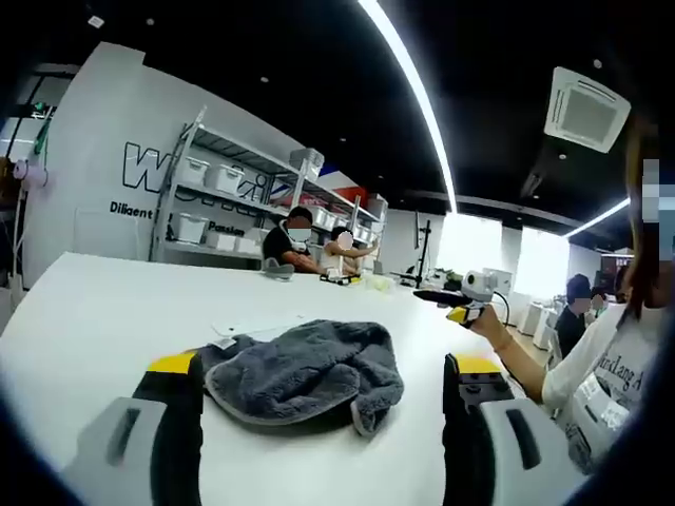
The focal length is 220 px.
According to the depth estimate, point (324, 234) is 4.17 m from the camera.
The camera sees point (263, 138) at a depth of 2.82 m.
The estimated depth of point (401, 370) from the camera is 0.37 m.
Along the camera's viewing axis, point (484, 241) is 4.95 m out.
